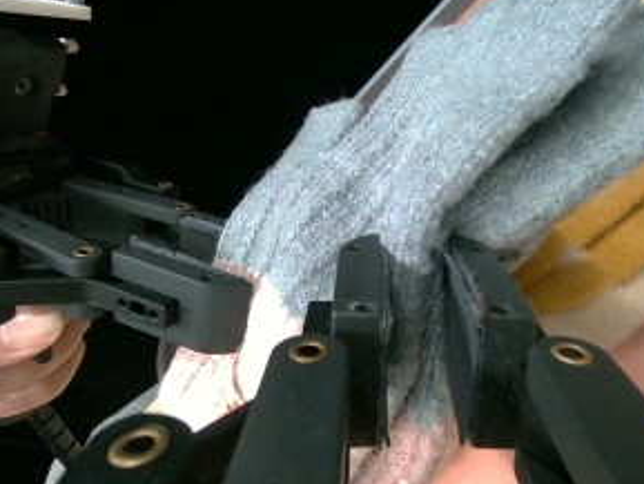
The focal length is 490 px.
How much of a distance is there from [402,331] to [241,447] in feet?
0.168

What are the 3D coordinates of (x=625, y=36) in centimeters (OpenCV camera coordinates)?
(6.0, -4.1, 9.0)

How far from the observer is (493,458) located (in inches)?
7.92

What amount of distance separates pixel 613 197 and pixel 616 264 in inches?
1.20

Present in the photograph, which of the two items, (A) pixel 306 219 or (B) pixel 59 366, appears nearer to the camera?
(A) pixel 306 219

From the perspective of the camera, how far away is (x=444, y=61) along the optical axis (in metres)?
0.145

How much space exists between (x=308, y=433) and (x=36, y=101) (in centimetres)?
18.6

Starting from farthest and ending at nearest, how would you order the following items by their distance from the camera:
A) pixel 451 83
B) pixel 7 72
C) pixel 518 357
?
1. pixel 7 72
2. pixel 451 83
3. pixel 518 357

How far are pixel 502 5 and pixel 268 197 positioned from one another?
0.292ft

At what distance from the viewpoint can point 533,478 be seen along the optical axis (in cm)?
6.4

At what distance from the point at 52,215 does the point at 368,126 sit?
0.388ft

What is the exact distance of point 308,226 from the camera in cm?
13.7

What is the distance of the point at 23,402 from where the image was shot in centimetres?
19.8

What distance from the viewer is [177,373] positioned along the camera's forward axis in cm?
16.0

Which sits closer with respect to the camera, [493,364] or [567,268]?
[493,364]

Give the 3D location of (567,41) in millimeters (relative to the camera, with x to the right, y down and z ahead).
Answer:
(50, -41, 95)

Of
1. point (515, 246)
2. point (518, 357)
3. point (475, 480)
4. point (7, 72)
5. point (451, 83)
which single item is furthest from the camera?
point (475, 480)

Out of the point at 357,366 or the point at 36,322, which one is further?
the point at 36,322

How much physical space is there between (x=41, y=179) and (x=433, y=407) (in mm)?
161

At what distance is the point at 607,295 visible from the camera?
174mm

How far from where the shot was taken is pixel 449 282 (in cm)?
9.4

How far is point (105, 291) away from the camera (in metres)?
0.139

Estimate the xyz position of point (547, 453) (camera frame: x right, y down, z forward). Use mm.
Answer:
(30, 29, 63)
